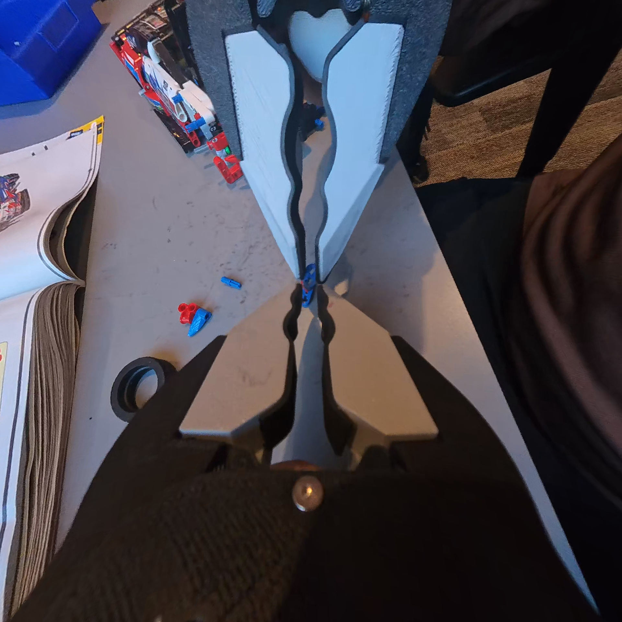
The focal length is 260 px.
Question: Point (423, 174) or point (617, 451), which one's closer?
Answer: Point (617, 451), I think.

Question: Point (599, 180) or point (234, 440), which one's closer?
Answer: Point (234, 440), I think.

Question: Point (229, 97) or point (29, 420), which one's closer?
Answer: Point (229, 97), I think.

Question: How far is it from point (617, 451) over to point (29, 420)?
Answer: 36.8 centimeters

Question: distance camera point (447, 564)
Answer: I'd say 4.1 centimeters.

